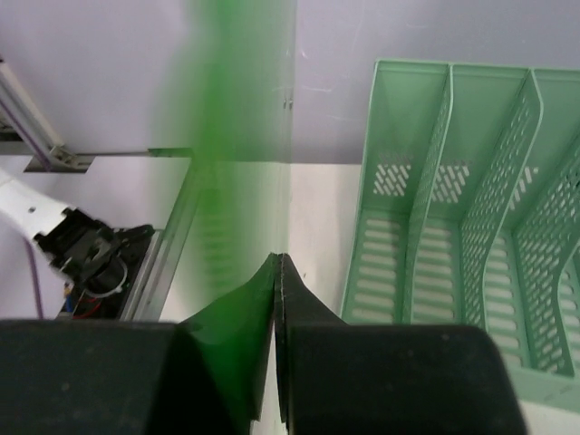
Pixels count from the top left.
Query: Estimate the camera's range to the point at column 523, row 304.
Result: 48 cm
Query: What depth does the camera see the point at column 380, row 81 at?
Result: 42 cm
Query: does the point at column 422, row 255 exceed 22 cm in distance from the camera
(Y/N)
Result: Y
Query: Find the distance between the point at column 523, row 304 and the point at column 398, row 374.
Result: 55 cm
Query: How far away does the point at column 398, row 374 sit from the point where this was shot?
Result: 3 cm
